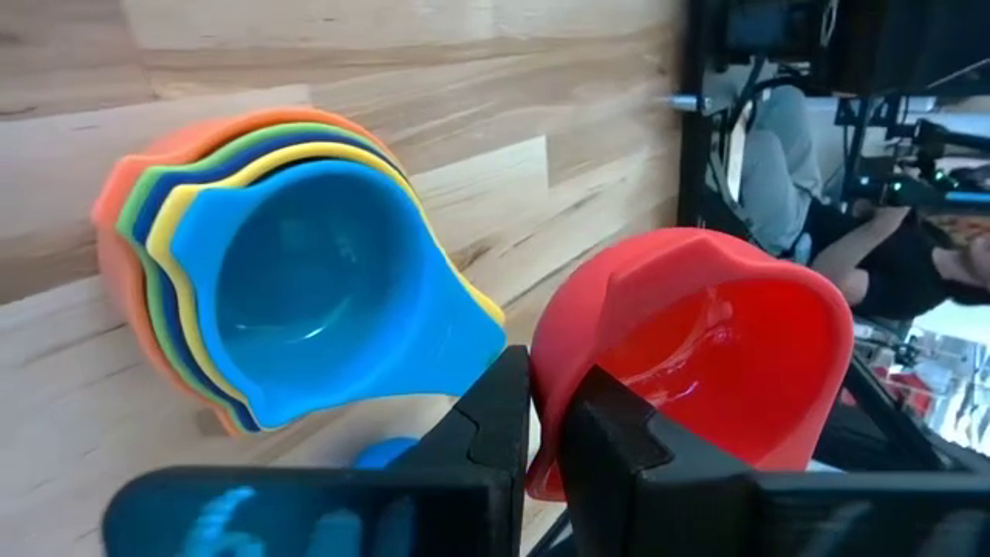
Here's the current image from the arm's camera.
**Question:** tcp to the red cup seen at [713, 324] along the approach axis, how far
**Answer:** Approx. 0.012 m.

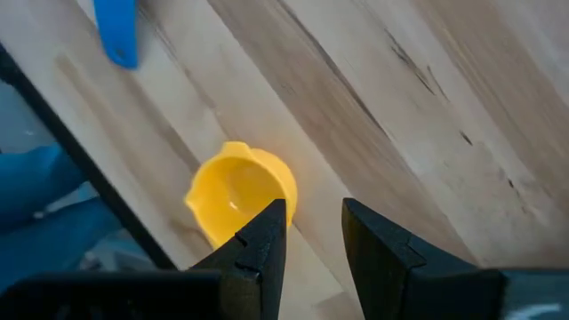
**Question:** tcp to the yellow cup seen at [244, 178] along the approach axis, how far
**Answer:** Approx. 0.111 m.

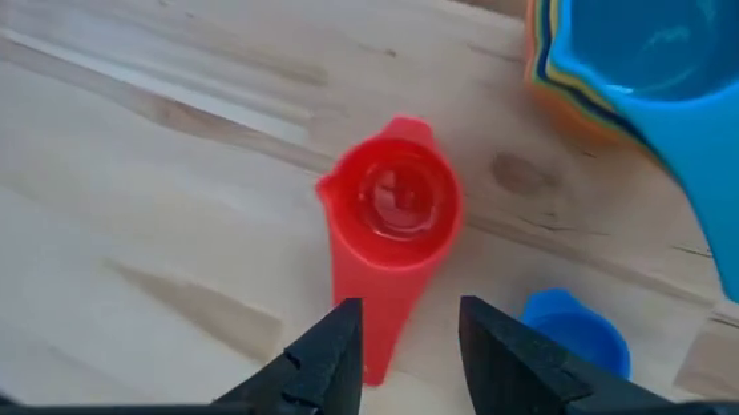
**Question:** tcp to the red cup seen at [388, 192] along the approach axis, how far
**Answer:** Approx. 0.107 m.

